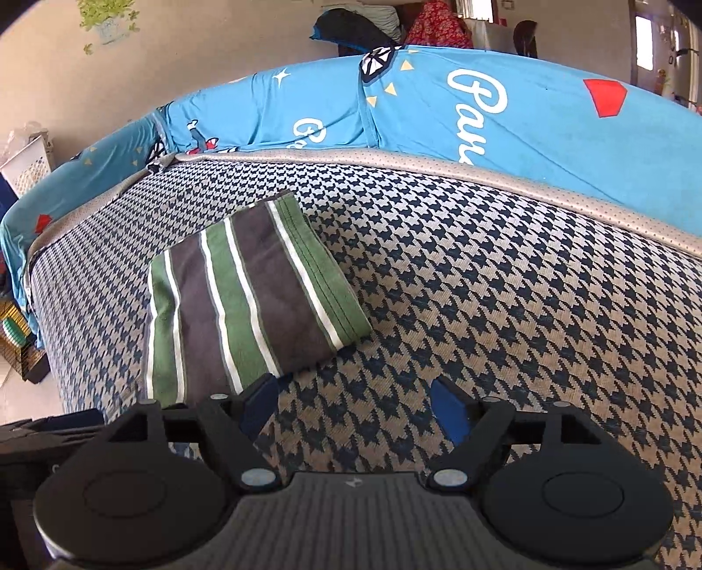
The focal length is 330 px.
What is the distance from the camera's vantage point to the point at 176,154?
0.74 m

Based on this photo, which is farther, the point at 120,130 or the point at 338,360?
the point at 120,130

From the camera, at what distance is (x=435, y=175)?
405 millimetres

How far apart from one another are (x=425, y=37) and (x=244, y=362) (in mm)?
1919

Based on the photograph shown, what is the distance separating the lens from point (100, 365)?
10.40 inches

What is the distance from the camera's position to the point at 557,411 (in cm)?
7.5

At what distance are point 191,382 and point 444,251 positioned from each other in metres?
0.25

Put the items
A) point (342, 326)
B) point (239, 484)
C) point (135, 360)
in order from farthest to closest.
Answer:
point (135, 360) > point (342, 326) > point (239, 484)

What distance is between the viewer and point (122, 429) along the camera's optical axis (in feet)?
0.21

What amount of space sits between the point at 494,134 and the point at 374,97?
18.9 cm

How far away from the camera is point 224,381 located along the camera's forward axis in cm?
21.7

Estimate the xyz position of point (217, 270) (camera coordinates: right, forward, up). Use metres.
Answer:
(-0.124, 0.281, 0.031)

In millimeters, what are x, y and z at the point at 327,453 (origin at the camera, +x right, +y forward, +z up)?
(-16, 185, -91)

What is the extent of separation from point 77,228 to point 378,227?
75.2 cm

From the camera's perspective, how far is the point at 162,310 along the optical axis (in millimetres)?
277

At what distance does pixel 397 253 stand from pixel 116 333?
31.7cm

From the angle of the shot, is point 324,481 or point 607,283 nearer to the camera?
point 324,481

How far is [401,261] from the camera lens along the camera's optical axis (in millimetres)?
298

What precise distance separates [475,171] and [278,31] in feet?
6.64

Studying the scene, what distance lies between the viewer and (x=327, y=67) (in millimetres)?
441

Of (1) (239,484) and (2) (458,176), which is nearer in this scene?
(1) (239,484)

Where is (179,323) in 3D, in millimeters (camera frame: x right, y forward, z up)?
(-156, 264, -17)

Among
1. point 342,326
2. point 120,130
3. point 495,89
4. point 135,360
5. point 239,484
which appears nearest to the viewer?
point 239,484
